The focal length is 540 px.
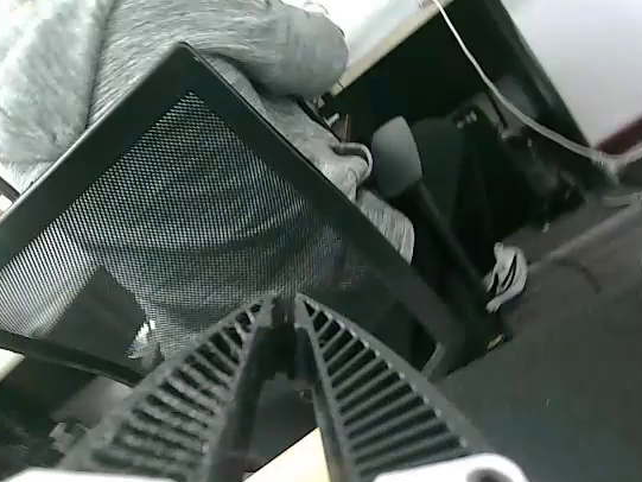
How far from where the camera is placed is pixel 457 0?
112.4cm

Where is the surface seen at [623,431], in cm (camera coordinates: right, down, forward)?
(10.2, 6.4, 18.2)

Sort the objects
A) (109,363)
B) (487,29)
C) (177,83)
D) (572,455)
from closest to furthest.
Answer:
1. (572,455)
2. (177,83)
3. (109,363)
4. (487,29)

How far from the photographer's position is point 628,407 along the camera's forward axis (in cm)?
18.7

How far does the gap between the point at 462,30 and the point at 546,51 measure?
21.7cm

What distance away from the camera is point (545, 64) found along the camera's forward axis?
123.9 centimetres

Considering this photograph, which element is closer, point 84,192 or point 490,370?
point 490,370

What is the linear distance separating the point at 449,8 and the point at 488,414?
3.555 ft

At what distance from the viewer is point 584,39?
3.876 ft

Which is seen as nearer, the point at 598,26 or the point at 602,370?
the point at 602,370

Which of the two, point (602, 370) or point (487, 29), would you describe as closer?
point (602, 370)

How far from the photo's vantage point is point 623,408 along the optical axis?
188 millimetres

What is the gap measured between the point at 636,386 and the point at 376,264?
1.372 feet

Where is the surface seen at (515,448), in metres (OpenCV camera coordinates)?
(0.075, 0.080, 0.209)

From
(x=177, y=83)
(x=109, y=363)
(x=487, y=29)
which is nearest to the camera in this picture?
(x=177, y=83)

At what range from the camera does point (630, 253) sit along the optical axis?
44.44 inches

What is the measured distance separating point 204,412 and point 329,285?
1.721 feet

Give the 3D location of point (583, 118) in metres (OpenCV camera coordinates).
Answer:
(0.628, -0.294, 1.290)

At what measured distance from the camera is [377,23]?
1201mm

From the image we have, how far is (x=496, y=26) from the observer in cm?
115.3

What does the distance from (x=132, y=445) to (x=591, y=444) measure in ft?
0.539

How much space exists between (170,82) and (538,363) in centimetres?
40.2

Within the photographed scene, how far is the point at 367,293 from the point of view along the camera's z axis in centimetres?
62.4
